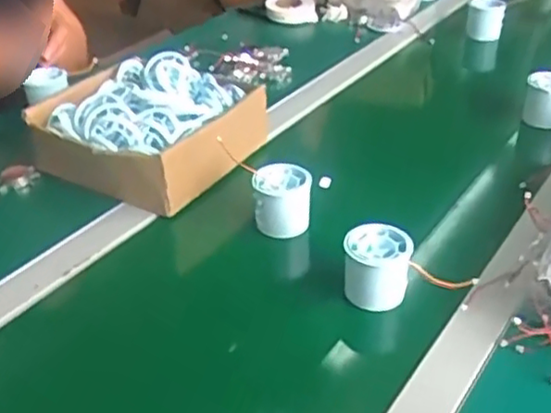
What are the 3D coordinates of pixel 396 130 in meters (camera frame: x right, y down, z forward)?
(0.206, -0.129, 1.149)

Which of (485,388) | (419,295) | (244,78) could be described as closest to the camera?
(485,388)

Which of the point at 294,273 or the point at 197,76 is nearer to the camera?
the point at 294,273

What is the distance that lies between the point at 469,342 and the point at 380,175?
75.2cm

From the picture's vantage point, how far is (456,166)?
3.948ft

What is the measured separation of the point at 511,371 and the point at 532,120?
401mm

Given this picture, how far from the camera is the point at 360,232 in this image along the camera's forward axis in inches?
22.55

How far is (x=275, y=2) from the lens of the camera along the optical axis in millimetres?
1134

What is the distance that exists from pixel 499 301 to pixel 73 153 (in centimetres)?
42.7

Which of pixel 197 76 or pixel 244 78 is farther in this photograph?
pixel 244 78

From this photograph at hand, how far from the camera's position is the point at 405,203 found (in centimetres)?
132.9

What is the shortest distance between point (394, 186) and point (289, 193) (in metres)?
0.70

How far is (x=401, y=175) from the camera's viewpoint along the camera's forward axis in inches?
49.84

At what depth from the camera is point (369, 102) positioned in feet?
3.59

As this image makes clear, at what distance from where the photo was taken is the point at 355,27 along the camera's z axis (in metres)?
1.12

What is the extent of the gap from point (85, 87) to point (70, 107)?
5.8 cm

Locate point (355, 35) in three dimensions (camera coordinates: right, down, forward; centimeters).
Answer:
(12.9, -27.6, 109.8)

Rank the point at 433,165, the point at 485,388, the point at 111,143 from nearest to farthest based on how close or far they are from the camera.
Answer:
1. the point at 485,388
2. the point at 111,143
3. the point at 433,165

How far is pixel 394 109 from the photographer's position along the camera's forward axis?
1.12 m

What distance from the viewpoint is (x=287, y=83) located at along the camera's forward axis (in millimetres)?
944

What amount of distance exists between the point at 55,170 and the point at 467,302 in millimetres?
443

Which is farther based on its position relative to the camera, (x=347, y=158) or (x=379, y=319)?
(x=347, y=158)

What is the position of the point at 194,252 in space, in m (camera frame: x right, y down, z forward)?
(-0.081, 0.045, 0.675)
